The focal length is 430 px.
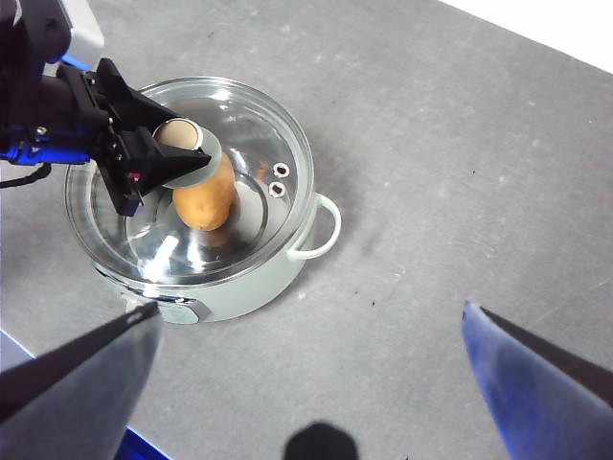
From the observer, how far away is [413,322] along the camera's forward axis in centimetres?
50.6

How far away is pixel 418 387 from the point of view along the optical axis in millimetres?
476

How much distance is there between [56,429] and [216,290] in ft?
1.02

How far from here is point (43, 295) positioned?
50.7cm

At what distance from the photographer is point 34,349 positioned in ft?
1.58

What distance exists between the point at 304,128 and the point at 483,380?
21.07 inches

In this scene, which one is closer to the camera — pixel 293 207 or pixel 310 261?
pixel 293 207

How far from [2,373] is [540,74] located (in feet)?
2.50

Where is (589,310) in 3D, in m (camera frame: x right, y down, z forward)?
(0.326, 0.096, 0.514)

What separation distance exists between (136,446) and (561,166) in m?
0.63

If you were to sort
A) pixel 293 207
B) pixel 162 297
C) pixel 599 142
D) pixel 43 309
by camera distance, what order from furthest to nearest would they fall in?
pixel 599 142 → pixel 43 309 → pixel 293 207 → pixel 162 297

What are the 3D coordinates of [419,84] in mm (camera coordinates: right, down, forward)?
(159, -218, 656)

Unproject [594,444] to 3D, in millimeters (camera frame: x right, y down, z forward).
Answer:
(52, 40, 80)

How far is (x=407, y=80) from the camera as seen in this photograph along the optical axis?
65.9 centimetres

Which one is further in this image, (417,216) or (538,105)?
(538,105)

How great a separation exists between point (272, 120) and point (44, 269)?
33.0cm

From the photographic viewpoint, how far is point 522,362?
0.10m

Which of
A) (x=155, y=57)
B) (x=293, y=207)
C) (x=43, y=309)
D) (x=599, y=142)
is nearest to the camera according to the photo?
(x=293, y=207)

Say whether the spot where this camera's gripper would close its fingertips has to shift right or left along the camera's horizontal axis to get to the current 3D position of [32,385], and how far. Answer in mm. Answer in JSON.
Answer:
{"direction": "left", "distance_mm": 52}

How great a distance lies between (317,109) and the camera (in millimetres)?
632

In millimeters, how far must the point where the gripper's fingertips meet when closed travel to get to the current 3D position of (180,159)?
266

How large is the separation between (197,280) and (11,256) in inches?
11.83

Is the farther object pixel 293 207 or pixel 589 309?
pixel 589 309

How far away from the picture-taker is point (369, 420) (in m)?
0.46

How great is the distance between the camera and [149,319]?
0.377 feet

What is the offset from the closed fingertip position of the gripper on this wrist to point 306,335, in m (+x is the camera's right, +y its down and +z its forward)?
(-0.009, 0.097, 0.363)

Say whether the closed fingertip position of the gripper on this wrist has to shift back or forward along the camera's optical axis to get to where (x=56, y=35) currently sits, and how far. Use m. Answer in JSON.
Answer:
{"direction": "forward", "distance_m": 0.123}
